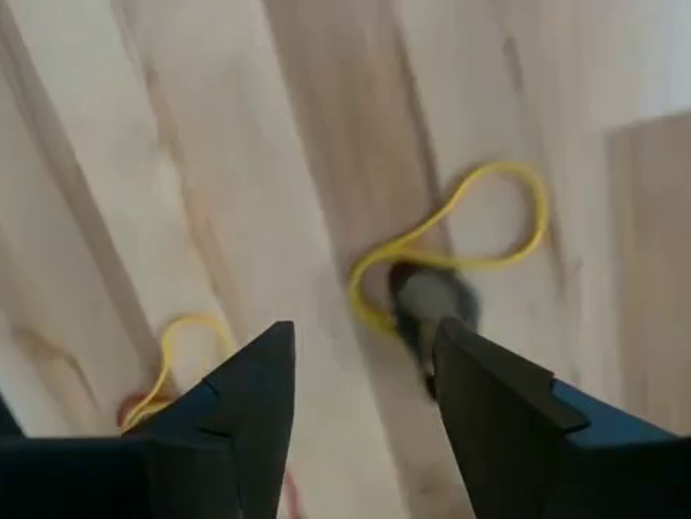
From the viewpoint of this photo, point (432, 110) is 15.9 cm away.
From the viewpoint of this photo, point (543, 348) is 18.9 cm away.
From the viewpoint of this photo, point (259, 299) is 19.1 cm away.
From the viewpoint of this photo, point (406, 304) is 17.5 cm away.
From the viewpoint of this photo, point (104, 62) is 16.2 cm away.
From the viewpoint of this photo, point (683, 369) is 18.7 cm away.
